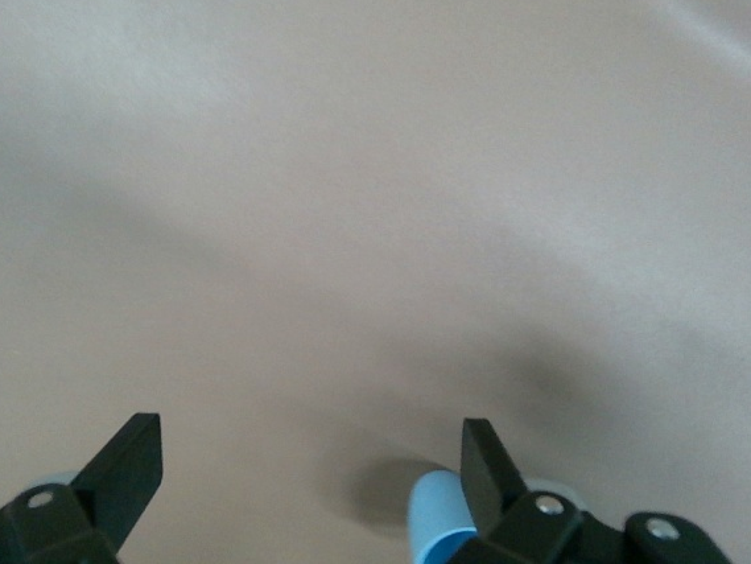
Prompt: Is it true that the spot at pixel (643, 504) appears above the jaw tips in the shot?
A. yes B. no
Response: B. no

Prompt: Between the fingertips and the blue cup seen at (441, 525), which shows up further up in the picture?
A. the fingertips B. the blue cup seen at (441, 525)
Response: A. the fingertips

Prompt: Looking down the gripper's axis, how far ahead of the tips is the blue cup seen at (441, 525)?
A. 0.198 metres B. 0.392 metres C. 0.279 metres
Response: A. 0.198 metres

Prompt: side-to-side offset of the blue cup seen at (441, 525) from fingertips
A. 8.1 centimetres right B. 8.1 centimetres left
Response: A. 8.1 centimetres right

